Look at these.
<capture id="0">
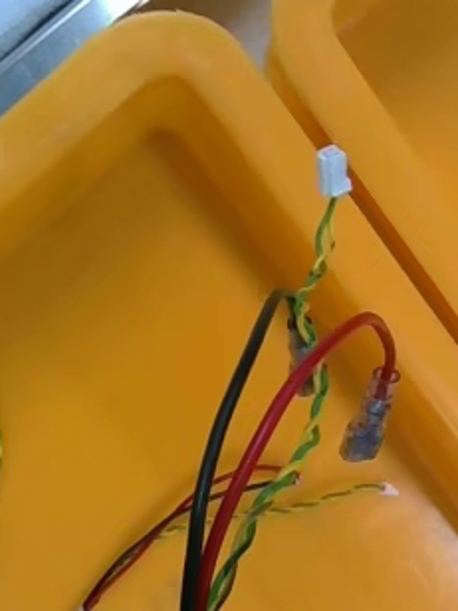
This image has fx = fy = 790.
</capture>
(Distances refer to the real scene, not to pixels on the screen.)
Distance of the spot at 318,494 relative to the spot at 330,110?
~13.8 centimetres
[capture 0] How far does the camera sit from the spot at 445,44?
~26.5 centimetres
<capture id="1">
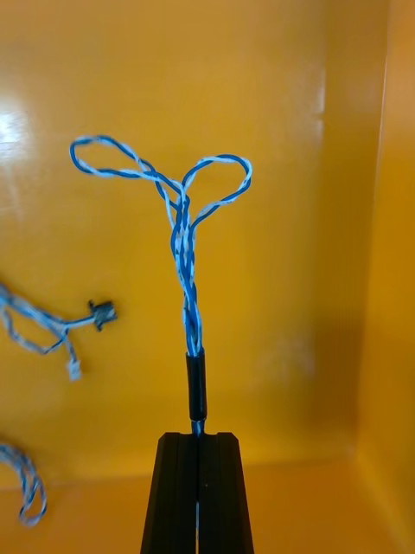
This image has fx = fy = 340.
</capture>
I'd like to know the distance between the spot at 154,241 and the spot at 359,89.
~10.0 centimetres
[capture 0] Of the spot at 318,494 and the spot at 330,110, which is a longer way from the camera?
The spot at 318,494
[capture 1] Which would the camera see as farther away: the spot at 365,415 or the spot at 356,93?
The spot at 365,415
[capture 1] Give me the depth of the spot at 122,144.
~13.2 centimetres
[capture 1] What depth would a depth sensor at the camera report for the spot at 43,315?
~14.9 centimetres
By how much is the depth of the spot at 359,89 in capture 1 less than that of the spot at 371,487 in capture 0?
14.5 centimetres
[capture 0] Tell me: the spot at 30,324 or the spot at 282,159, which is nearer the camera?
The spot at 282,159
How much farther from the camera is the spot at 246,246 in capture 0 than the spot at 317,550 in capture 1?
11.8 centimetres
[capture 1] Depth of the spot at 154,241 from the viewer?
~14.4 centimetres
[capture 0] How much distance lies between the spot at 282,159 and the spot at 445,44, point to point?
~9.8 centimetres
